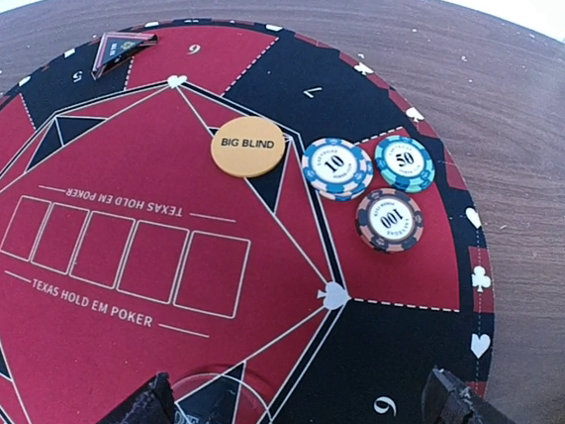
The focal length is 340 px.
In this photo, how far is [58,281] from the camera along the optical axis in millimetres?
177

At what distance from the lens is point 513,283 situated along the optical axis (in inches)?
7.09

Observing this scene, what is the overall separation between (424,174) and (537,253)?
10.4 cm

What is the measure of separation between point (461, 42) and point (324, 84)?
0.184 metres

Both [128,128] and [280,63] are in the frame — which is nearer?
[128,128]

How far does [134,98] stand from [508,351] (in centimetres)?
32.3

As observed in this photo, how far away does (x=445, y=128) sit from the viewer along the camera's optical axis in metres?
0.235

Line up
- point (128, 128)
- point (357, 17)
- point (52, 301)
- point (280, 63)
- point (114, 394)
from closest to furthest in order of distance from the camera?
point (114, 394) → point (52, 301) → point (128, 128) → point (280, 63) → point (357, 17)

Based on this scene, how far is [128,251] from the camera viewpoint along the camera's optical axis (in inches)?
7.38

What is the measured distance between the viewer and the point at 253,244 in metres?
0.190

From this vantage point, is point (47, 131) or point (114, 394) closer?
point (114, 394)

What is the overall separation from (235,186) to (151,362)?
11.5 centimetres

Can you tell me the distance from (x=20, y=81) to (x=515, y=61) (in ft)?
1.776

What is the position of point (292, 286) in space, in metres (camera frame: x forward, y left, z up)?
(0.180, -0.005, -0.041)

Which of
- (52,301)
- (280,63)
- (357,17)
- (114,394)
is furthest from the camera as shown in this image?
(357,17)

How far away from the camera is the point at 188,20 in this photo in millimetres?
293

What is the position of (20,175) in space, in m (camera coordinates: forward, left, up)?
(0.212, 0.210, 0.029)

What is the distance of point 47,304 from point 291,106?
215mm

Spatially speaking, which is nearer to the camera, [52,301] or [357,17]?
[52,301]

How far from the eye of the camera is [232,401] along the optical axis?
15.1 centimetres

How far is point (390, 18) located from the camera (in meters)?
0.304

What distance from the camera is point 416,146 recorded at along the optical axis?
21.4 centimetres

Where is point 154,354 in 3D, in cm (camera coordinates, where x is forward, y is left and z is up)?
(16.2, 7.0, -7.6)
